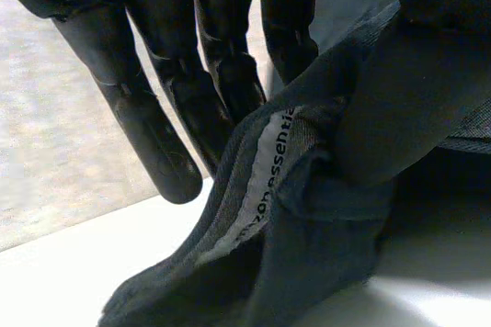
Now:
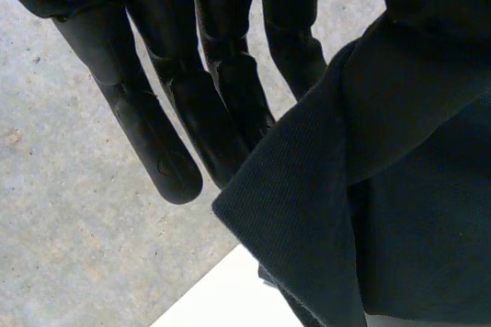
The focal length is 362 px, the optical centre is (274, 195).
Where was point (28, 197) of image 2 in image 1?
out of view
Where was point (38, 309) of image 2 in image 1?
out of view
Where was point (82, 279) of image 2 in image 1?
out of view
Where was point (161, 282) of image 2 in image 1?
out of view
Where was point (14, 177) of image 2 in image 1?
out of view
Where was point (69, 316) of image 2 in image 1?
out of view
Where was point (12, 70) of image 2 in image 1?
out of view
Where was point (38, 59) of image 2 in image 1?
out of view
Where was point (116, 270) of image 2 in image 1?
out of view
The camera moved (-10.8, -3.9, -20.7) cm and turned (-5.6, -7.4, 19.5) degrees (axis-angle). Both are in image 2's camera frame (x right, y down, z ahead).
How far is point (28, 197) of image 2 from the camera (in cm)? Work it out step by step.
Same point in image 1: out of view, so can't triangulate
Estimated depth ≈ 61.8 cm
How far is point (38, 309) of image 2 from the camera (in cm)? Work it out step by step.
Same point in image 1: out of view, so can't triangulate
Estimated depth ≈ 63.1 cm
